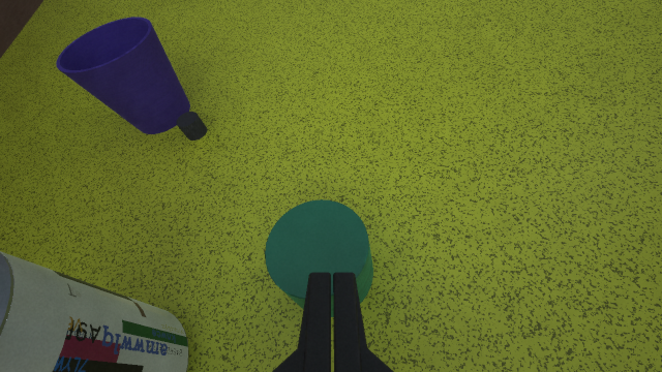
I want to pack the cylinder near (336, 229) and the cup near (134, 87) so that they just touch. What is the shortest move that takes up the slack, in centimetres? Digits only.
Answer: 19
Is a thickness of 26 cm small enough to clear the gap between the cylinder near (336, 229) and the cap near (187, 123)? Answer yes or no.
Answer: no
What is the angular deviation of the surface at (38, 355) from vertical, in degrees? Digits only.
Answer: 0
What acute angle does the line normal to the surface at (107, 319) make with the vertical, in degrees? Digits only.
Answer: 90
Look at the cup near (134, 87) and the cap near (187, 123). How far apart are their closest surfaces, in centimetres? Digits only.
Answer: 2
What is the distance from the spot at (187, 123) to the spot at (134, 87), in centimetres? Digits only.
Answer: 5
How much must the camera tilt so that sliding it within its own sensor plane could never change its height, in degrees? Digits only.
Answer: 36
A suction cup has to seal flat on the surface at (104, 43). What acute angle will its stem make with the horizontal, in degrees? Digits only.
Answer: 9
